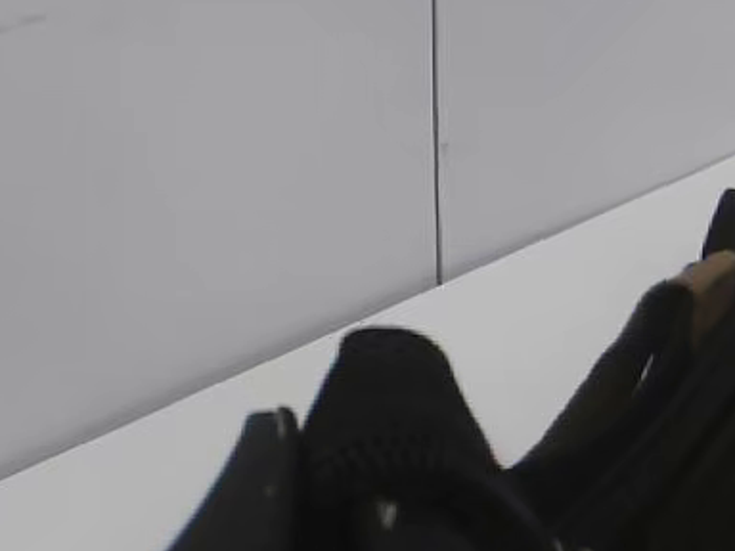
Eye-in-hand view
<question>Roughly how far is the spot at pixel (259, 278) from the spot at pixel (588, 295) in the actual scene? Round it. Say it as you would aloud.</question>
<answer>Twenty-one centimetres.</answer>
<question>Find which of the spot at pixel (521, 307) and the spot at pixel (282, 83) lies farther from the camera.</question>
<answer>The spot at pixel (521, 307).</answer>
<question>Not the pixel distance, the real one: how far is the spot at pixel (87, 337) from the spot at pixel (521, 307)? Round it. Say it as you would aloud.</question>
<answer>Twenty-seven centimetres.</answer>
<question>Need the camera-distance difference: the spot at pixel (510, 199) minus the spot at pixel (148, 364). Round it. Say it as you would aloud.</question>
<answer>Thirteen centimetres.</answer>
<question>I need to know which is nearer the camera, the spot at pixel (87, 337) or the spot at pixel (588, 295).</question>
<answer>The spot at pixel (87, 337).</answer>
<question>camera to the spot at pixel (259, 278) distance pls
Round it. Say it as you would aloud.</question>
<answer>Fifty-six centimetres.</answer>
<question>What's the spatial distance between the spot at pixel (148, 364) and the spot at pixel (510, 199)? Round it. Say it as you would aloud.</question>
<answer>Twenty-eight centimetres.</answer>
